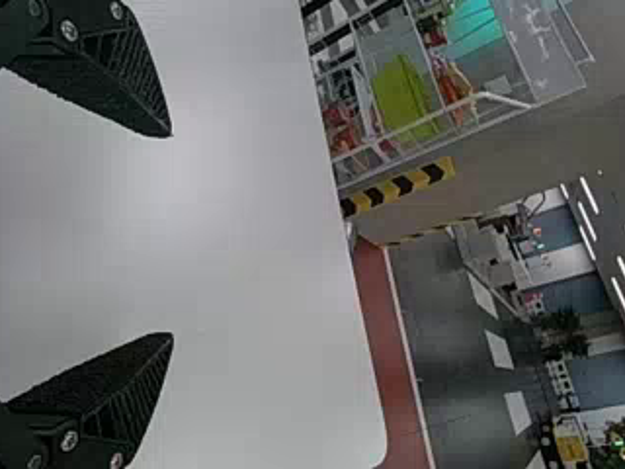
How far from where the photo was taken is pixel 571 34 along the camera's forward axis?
2029mm

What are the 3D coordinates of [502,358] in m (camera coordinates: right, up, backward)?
(3.057, -1.991, -6.625)

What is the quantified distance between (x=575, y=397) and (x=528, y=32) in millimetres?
10785

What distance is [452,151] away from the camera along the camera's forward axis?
2.355m

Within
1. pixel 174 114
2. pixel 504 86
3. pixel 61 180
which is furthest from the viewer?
pixel 504 86

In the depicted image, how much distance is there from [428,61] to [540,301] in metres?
10.019

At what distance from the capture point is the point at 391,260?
3.557 m

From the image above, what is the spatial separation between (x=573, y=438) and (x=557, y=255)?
417.1 centimetres

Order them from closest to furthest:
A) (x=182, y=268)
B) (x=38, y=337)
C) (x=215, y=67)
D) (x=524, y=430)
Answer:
1. (x=38, y=337)
2. (x=182, y=268)
3. (x=215, y=67)
4. (x=524, y=430)

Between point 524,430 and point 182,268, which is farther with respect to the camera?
point 524,430

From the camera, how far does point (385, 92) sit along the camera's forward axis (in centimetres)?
189.7

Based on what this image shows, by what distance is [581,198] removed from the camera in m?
8.415

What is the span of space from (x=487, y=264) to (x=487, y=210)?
5.157 m

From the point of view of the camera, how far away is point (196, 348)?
32.5cm

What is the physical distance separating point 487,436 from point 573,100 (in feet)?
11.598

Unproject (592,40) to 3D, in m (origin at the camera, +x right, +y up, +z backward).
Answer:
(1.443, 1.002, -2.082)

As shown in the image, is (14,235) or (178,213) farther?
(178,213)

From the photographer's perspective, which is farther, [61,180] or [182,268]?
[182,268]

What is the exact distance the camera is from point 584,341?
9.843 metres

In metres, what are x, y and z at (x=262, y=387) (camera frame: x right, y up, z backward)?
(-0.043, -0.134, -0.373)

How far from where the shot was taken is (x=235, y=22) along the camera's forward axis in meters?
0.571

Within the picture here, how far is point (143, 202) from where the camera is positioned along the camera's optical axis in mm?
331

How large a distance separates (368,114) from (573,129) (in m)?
1.109
